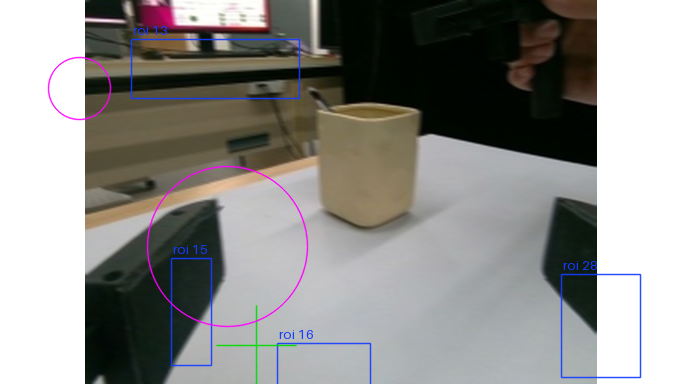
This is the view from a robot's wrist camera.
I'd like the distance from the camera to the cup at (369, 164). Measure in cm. 31.2cm
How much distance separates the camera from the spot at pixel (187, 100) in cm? 134.9cm
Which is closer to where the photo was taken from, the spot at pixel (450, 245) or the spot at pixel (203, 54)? the spot at pixel (450, 245)
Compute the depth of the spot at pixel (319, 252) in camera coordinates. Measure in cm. 30.6cm
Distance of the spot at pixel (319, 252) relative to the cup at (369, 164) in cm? 9.0cm
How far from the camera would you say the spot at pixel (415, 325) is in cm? 22.5cm
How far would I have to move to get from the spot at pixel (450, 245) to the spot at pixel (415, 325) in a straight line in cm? 11.2cm
